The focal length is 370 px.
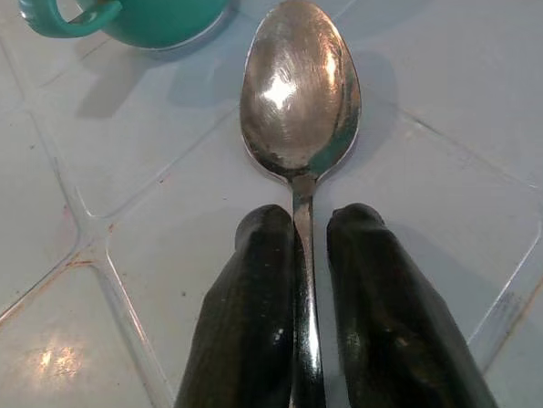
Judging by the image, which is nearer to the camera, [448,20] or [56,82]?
[448,20]

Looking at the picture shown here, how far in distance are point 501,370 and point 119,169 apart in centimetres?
12.7

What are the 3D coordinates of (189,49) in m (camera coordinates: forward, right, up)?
(0.162, -0.037, 0.069)

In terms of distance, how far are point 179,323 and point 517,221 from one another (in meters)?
0.09

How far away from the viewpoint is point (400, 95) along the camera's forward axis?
119mm

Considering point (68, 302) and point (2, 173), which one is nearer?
point (68, 302)

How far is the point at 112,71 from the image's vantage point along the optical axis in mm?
167

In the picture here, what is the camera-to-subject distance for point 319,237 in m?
0.11

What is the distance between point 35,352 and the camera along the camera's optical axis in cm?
10.7

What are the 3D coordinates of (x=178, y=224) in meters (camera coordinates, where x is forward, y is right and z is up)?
(0.116, -0.029, -0.006)

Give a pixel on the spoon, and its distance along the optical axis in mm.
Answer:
[301, 82], 116 mm

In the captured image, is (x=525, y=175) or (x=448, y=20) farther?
(x=448, y=20)

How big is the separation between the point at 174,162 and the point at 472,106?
9.8 cm

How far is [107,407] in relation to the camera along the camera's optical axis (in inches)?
3.69

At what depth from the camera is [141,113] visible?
146mm

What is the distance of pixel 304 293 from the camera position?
0.09 meters

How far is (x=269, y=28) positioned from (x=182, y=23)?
0.169 feet

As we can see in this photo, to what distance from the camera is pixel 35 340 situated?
0.358 feet
